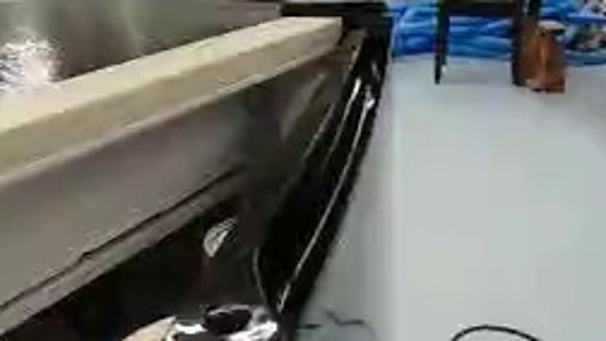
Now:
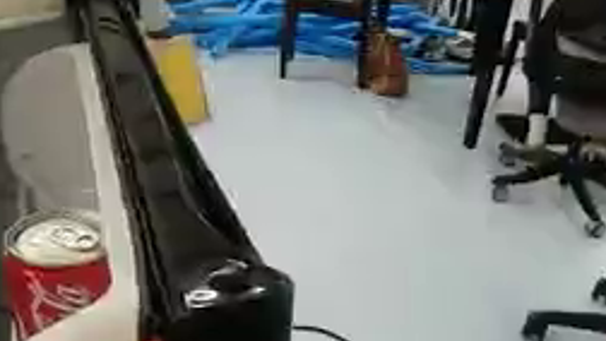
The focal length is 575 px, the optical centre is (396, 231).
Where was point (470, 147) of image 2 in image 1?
out of view
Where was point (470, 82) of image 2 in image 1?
out of view
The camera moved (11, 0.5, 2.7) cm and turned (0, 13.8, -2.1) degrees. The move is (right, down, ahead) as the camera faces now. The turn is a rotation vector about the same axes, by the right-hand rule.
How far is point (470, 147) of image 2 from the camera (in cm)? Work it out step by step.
Same point in image 1: out of view, so can't triangulate
Depth by eye ≈ 260.9 cm
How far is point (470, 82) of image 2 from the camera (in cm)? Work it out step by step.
Same point in image 1: out of view, so can't triangulate
Depth by eye ≈ 357.0 cm
